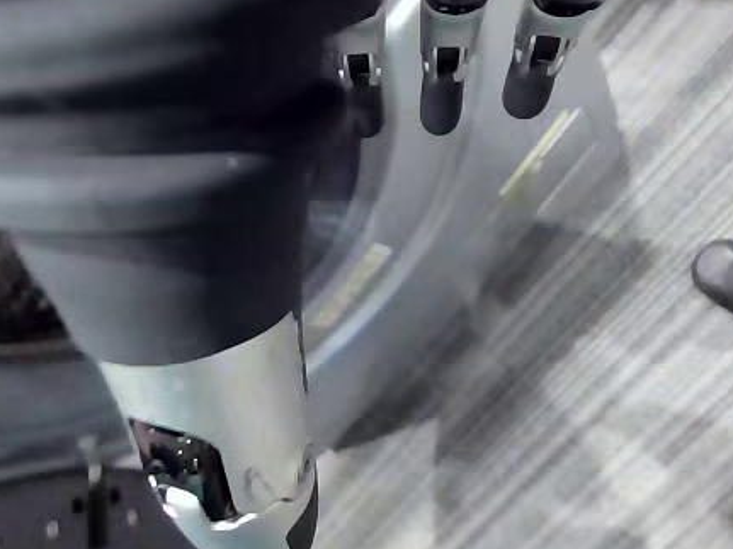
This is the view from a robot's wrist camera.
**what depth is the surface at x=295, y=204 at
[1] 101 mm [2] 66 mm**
[2]

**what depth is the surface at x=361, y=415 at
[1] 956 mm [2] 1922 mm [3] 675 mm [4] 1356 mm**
[3]

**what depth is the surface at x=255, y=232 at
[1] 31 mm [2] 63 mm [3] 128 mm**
[2]

